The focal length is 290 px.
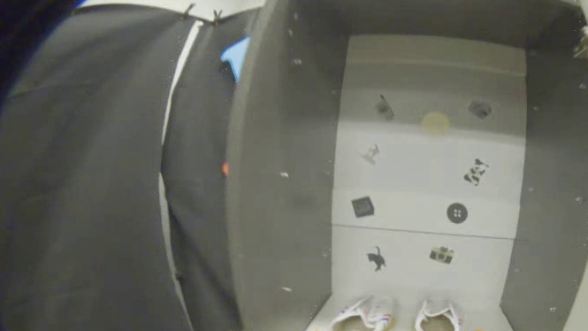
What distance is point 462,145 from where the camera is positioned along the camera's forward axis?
448mm

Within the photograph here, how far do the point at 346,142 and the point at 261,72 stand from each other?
0.289 meters

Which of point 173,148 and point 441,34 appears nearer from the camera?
point 441,34

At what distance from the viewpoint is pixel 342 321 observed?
0.329 metres

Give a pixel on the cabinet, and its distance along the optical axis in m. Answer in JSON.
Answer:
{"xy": [281, 170], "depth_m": 0.344}

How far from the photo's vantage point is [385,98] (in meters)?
0.516

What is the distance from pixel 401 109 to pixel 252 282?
416 mm

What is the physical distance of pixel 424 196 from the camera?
0.465 metres

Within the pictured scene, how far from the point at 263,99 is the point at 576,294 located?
1.348 ft

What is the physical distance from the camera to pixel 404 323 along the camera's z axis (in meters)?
0.387

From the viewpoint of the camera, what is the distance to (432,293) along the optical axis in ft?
1.436

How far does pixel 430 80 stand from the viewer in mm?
488

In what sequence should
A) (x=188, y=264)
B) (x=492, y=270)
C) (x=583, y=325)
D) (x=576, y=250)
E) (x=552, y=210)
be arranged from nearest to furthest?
(x=583, y=325) → (x=576, y=250) → (x=552, y=210) → (x=492, y=270) → (x=188, y=264)

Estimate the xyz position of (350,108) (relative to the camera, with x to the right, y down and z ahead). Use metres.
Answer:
(0.099, -0.126, 0.540)

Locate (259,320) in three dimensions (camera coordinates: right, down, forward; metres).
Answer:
(-0.050, 0.183, 0.271)

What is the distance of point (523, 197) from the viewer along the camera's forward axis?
379 millimetres

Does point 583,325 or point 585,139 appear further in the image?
point 585,139

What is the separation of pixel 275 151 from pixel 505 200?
0.396 meters
